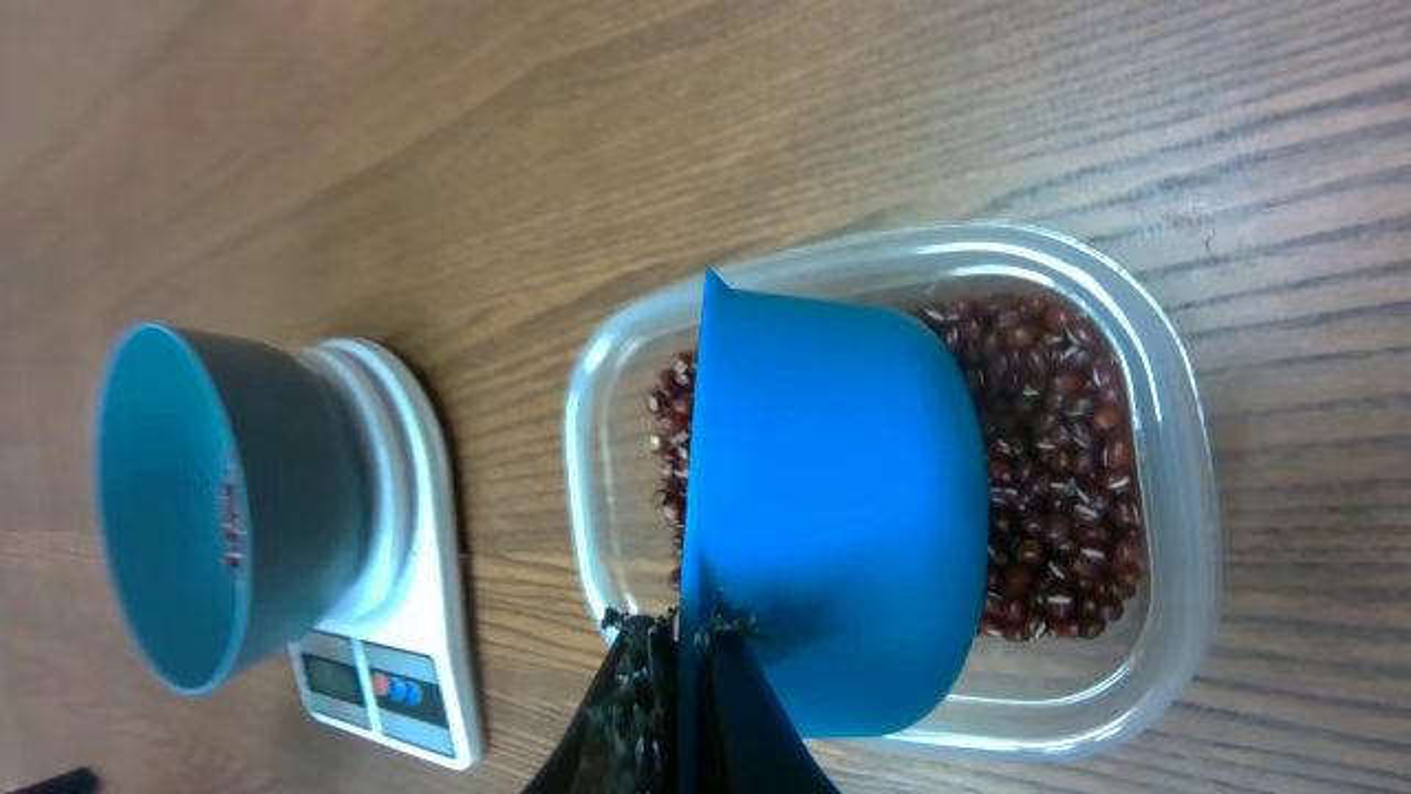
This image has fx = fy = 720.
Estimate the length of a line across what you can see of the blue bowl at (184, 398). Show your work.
Physical size: about 13.7 cm
Opposite edges: (203, 334), (260, 658)
Size in the image = sqrt((260 - 203)^2 + (658 - 334)^2) = 329 px
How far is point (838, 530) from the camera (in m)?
0.11
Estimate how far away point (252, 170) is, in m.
0.47
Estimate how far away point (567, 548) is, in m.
0.32
